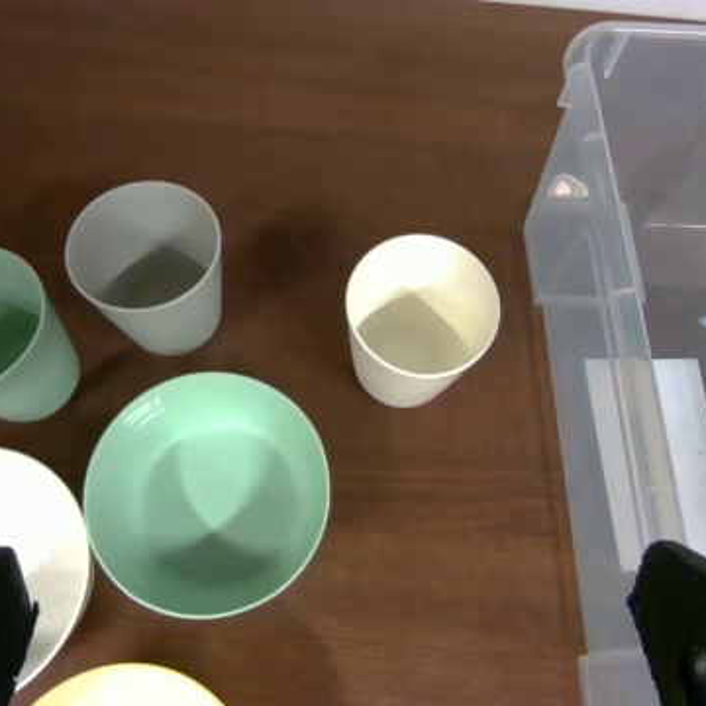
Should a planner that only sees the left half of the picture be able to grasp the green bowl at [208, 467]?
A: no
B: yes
B
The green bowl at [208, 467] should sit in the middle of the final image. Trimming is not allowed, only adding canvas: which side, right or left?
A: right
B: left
B
